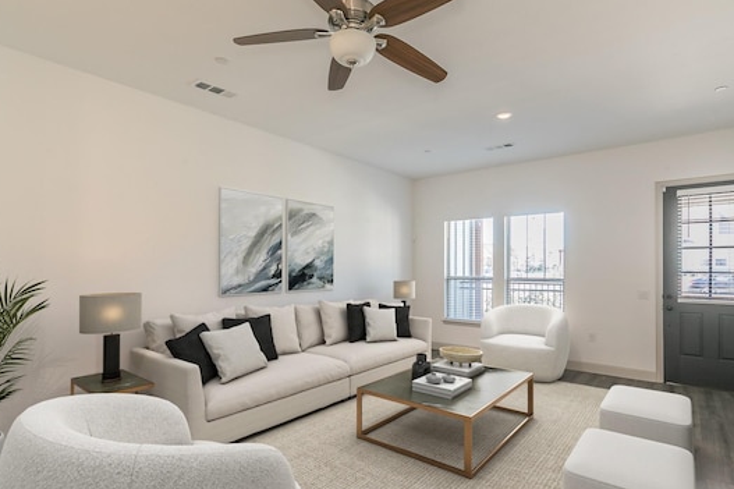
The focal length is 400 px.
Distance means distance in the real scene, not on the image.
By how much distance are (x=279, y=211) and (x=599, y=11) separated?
3.34 meters

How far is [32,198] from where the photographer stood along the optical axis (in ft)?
9.64

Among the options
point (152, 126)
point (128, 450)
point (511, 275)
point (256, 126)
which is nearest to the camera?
point (128, 450)

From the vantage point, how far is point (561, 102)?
3562 millimetres

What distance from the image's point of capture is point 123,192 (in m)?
3.39

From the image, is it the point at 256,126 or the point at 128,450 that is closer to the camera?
the point at 128,450

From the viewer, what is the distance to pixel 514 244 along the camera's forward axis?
5.70m

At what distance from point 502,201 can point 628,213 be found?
5.28ft

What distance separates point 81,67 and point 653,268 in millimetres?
5887

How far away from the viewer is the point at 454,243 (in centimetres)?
630

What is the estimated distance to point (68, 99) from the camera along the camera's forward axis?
313cm

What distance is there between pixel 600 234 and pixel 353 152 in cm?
332

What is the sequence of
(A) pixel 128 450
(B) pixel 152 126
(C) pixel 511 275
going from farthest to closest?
(C) pixel 511 275 > (B) pixel 152 126 > (A) pixel 128 450

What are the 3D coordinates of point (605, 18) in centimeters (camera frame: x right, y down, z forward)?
(142, -133, 237)

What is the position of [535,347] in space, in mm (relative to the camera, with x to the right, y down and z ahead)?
(1919, 1175, 4385)

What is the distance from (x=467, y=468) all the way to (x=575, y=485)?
0.75m

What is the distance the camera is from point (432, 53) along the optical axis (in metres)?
2.82

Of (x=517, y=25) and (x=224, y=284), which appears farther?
(x=224, y=284)

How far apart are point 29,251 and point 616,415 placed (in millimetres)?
4190

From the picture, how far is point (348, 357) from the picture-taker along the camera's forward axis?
387 centimetres

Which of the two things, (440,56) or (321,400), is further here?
(321,400)

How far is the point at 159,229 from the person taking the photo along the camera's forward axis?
142 inches

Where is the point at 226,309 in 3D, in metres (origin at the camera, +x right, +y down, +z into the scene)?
(-1.35, 0.64, 3.85)
